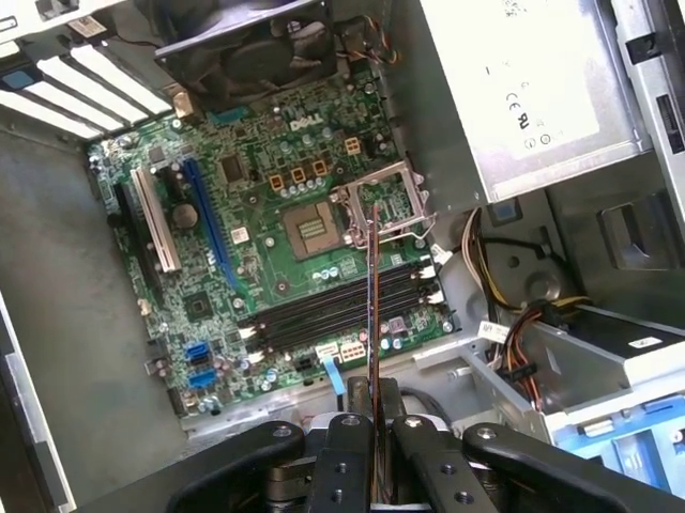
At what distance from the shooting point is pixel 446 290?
1.163ft

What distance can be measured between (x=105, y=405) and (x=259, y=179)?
19.8 centimetres

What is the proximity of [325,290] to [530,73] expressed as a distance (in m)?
0.209

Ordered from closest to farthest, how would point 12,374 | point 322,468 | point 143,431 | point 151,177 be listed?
point 322,468 < point 12,374 < point 143,431 < point 151,177

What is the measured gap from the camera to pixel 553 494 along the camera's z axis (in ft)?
0.299

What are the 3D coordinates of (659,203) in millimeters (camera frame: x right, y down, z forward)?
(150, -27, 198)

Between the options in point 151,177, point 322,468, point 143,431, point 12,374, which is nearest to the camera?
point 322,468

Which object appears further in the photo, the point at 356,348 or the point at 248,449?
the point at 356,348

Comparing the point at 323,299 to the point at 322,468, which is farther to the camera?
the point at 323,299

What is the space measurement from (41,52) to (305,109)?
180 millimetres

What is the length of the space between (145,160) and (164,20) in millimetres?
163

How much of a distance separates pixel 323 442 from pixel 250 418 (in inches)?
10.85

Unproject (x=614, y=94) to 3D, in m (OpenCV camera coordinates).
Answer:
(0.129, -0.079, 0.198)

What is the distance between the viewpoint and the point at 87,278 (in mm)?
305

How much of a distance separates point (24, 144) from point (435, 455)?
0.329 m

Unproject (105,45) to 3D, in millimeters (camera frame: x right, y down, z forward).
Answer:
(-133, -121, 235)

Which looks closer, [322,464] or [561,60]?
[322,464]

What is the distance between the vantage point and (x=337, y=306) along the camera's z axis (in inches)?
13.48

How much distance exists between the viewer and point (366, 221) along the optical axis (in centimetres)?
33.8

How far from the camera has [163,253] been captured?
337mm

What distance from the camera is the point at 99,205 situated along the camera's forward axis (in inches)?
13.68

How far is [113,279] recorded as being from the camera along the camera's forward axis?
33.5 centimetres

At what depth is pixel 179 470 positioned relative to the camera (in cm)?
9.2
